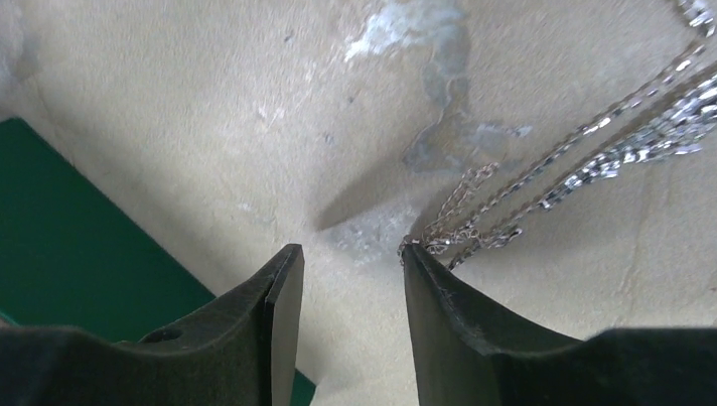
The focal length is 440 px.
Say the depth of point (347, 326). Use centimetres.
Answer:
It's roughly 17.9 cm from the lens.
At what distance from the camera does point (466, 170) appear (centimetres)?
Answer:
Roughly 13.2 cm.
Point (19, 92) and point (641, 121): which one is nearer to the camera?
Answer:
Point (641, 121), it seems.
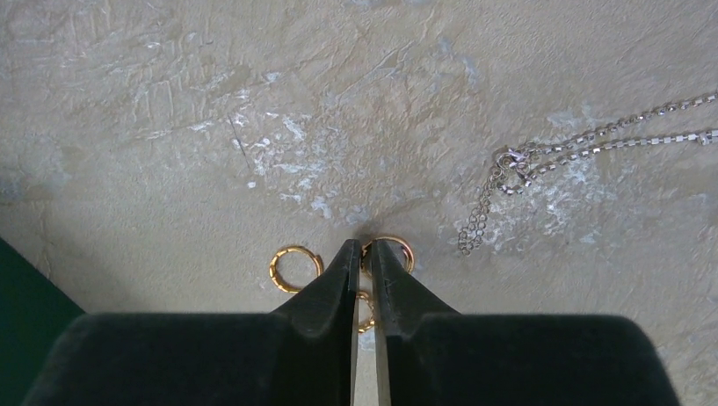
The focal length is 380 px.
Say the depth of point (286, 163). Use centimetres.
Answer:
It's roughly 14.4 cm from the lens.
At what distance from the camera does point (538, 320) appear (centimetres)?
Answer:
Roughly 3.3 cm.
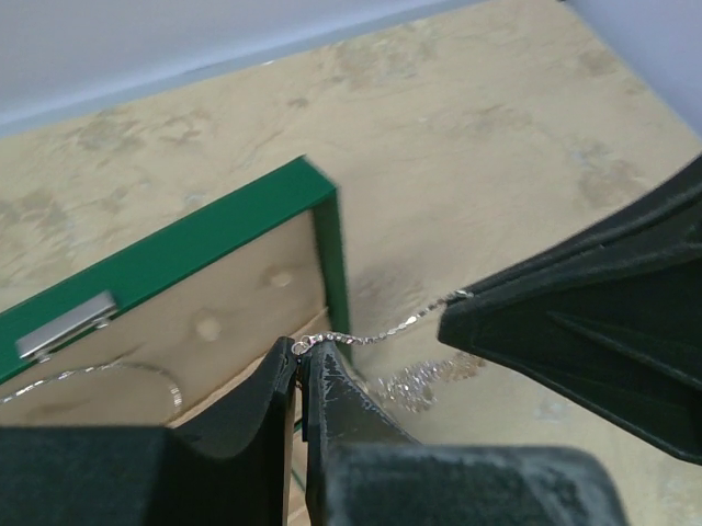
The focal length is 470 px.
Say the depth of point (133, 64). Use centimetres.
Answer:
It's roughly 49.2 cm from the lens.
At what distance from the camera does point (478, 39) appear (centimetres)?
Answer:
Roughly 58.8 cm.
